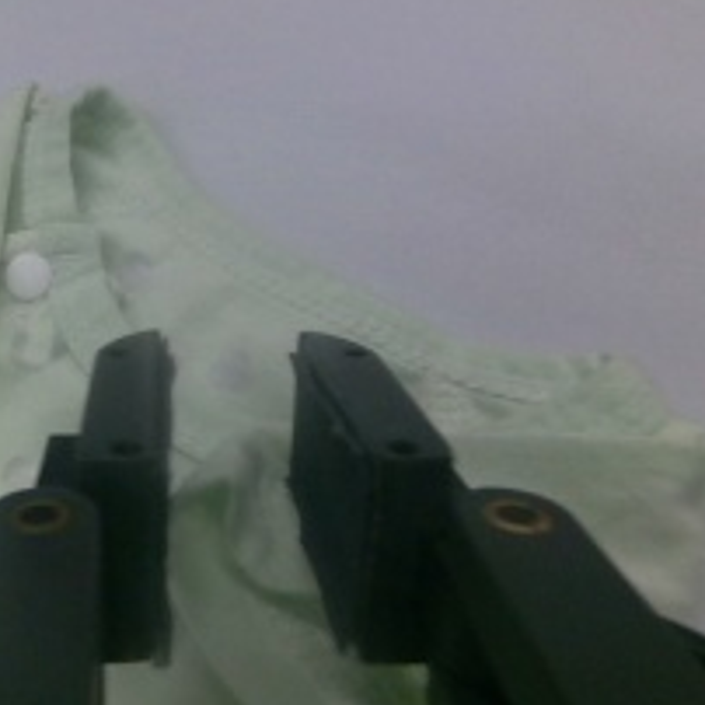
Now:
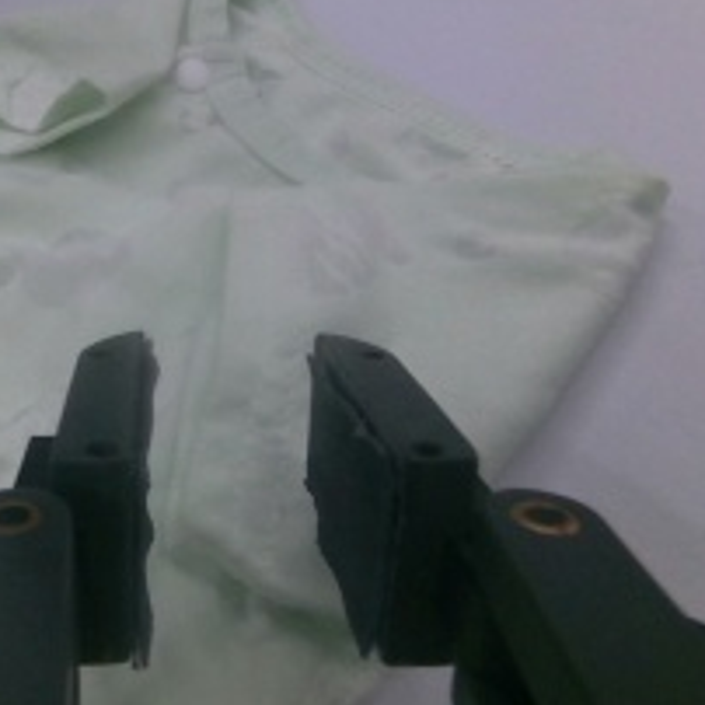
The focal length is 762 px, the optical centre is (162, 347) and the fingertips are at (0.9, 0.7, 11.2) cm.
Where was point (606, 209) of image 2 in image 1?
[643, 503]
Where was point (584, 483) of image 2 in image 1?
out of view
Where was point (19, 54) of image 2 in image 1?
out of view
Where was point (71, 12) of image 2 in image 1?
out of view
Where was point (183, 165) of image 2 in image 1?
[21, 428]
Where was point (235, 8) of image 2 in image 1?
[86, 156]
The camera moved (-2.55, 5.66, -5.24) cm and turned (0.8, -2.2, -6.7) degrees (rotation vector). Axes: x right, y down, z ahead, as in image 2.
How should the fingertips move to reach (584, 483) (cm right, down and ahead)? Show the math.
In image 1: out of view, so can't triangulate
Depth ~ 13.2 cm
Right of the camera = (x - centre x) * depth / focal length = (584 - 162) * 13.2 / 762 = 7.3 cm
Down from the camera = (y - centre y) * depth / focal length = (483 - 347) * 13.2 / 762 = 2.4 cm
From the fingertips = (right, down, depth) - fingertips = (7.3, 2.4, 13.2) - (0.9, 0.7, 11.2) = (6.4, 1.7, 2.0) cm
Between the fingers? no
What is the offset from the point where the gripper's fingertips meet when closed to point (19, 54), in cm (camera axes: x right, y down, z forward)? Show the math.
In image 1: out of view, so can't triangulate
Depth ~ 20.6 cm
Right of the camera = (x - centre x) * depth / focal length = (19 - 162) * 20.6 / 762 = -3.9 cm
Down from the camera = (y - centre y) * depth / focal length = (54 - 347) * 20.6 / 762 = -7.9 cm
From the fingertips = (right, down, depth) - fingertips = (-3.9, -7.9, 20.6) - (0.9, 0.7, 11.2) = (-4.8, -8.6, 9.4) cm
Between the fingers? no
